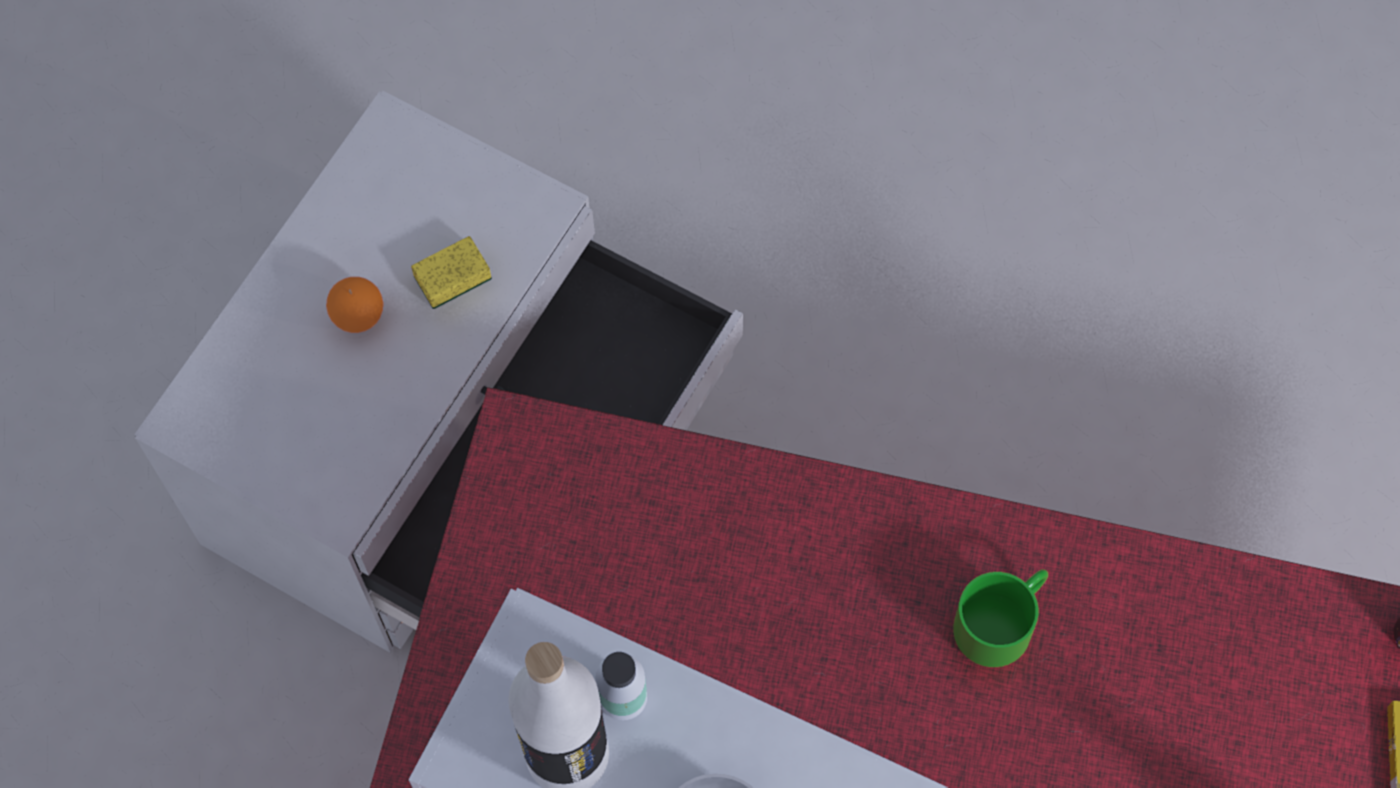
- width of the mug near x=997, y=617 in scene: 0.1 m.
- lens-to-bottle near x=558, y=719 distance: 2.0 m.
